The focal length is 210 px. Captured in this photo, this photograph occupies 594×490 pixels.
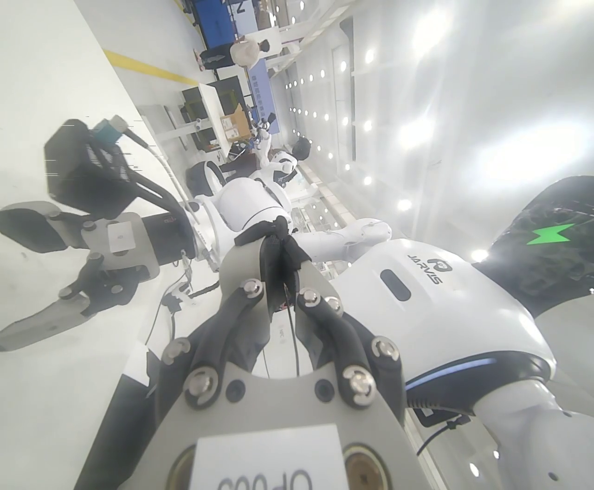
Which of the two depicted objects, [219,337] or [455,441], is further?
[455,441]

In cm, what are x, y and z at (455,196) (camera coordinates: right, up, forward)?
(297.9, 82.0, 361.9)

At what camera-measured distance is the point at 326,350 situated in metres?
0.075

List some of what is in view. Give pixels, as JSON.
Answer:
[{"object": "black zip tie", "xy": [292, 325]}]

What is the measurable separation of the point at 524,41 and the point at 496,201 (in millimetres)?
1880

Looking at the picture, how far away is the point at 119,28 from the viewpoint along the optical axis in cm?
193.0

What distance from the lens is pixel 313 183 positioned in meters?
7.063

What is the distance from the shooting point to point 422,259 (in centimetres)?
36.2

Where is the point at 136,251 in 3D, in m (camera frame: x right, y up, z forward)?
(-0.143, -0.008, 0.198)

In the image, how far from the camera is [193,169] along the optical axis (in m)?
2.334

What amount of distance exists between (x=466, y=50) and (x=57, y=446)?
15.881 feet

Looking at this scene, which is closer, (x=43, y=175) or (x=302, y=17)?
(x=43, y=175)

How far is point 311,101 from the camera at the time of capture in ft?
22.015

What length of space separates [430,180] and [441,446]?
4.586 m

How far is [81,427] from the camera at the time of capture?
10.24 inches

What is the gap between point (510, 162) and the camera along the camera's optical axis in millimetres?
2802

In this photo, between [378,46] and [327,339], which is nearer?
[327,339]

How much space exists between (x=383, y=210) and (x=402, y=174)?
3.793ft
